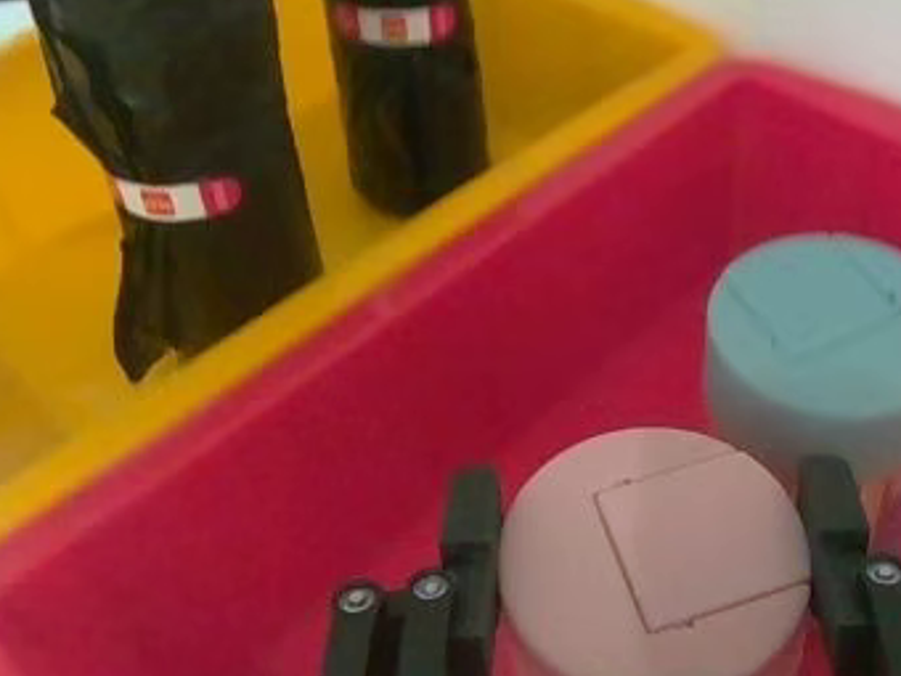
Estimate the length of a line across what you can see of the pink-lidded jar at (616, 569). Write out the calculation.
True size ≈ 4.5 cm
Opposite edges: (502, 571), (809, 566)
Size in the image = √((809 − 502)² + (571 − 566)²) = 307 px
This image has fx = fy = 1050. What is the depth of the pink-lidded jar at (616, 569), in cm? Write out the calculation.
Depth = focal length × true size / size in the image = 1050 × 4.5 / 307 = 15.4 cm
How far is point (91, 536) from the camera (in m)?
0.189
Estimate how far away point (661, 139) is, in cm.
28.2
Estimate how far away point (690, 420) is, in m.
0.291
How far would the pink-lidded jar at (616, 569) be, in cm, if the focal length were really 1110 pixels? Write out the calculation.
Depth = focal length × true size / size in the image = 1110 × 4.5 / 307 = 16.3 cm
